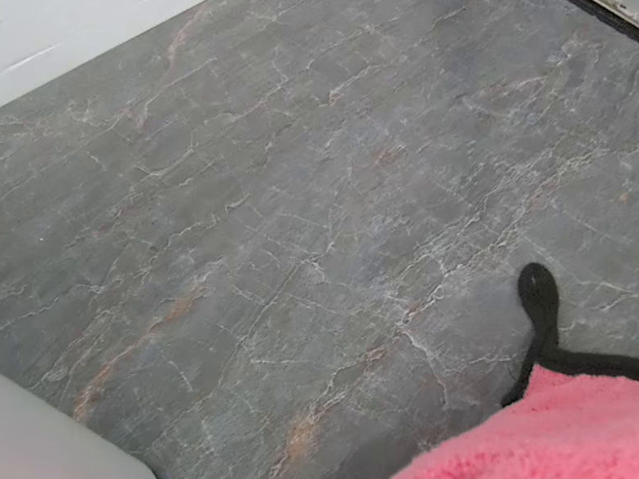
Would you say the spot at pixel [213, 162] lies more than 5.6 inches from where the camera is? yes
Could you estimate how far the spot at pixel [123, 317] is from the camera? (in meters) 0.295 meters
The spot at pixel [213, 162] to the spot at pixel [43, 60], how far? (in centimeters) 24.0 centimeters
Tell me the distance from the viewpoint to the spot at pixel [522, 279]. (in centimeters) 23.3 centimeters
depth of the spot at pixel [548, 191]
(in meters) 0.257 meters
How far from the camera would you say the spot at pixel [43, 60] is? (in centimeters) 50.0 centimeters
